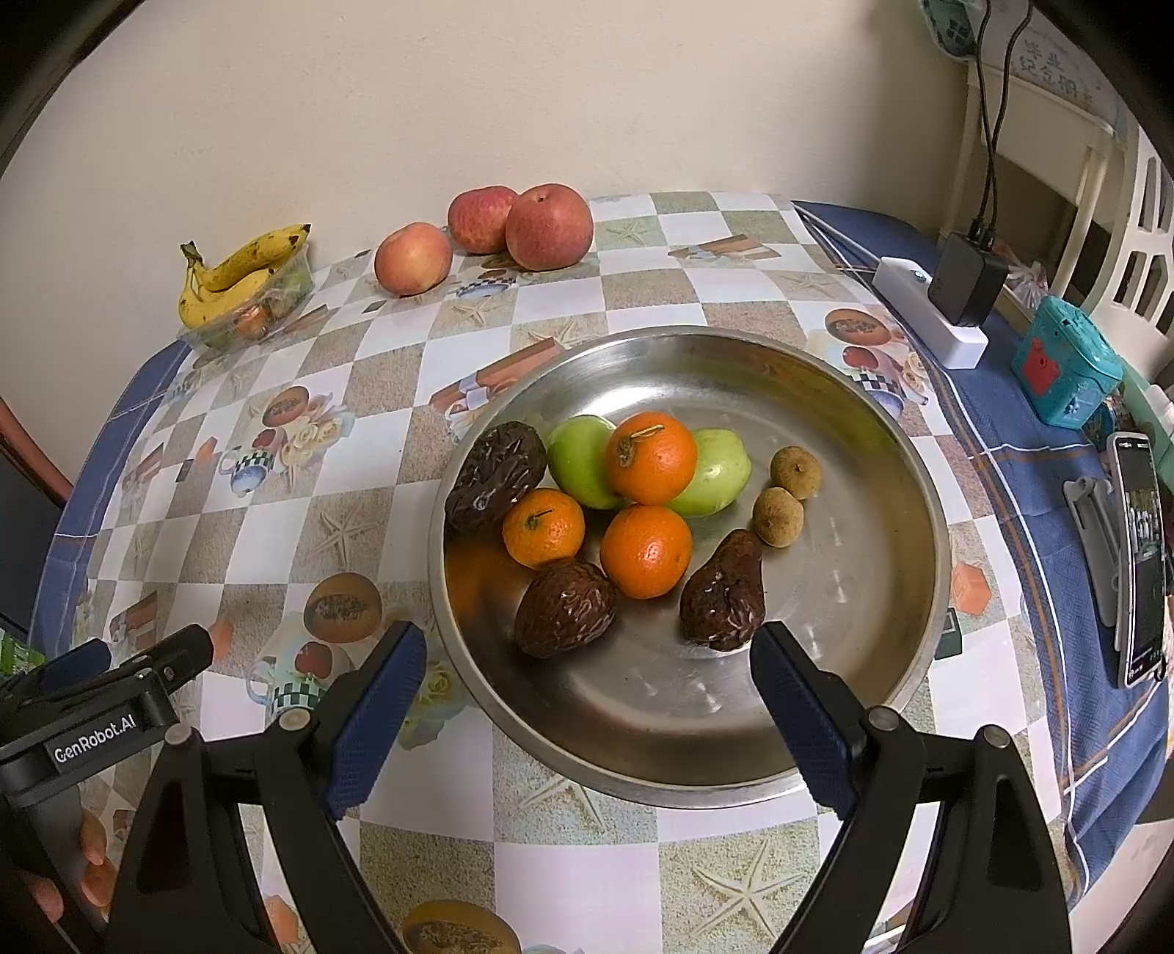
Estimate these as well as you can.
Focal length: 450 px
Q: Quick check: width of the orange at pixel x=646, y=548?
A: About 3.5 centimetres.
Q: What's the straight distance from the orange at pixel x=646, y=548 over to the steel bowl at pixel x=646, y=717?
A: About 7.0 centimetres.
